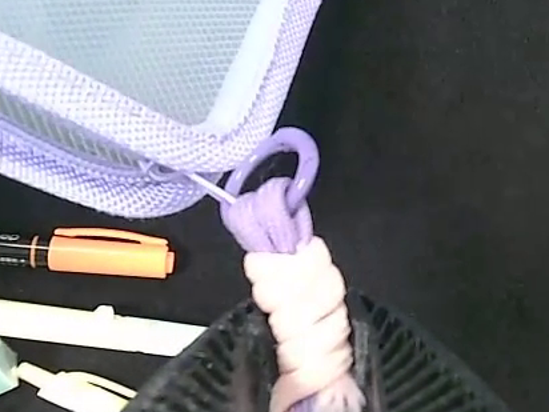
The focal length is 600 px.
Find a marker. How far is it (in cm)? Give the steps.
Pixel: (104, 252)
Edges: (54, 269), (57, 229)
Apparent size = √((57 − 54)² + (269 − 229)²) = 40 px
Actual size ≈ 1.4 cm
Distance = focal length × actual size / apparent size = 600 × 1.4 / 40 = 21.0 cm
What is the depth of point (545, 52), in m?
0.257
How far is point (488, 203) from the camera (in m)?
0.252
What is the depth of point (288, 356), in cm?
11.8
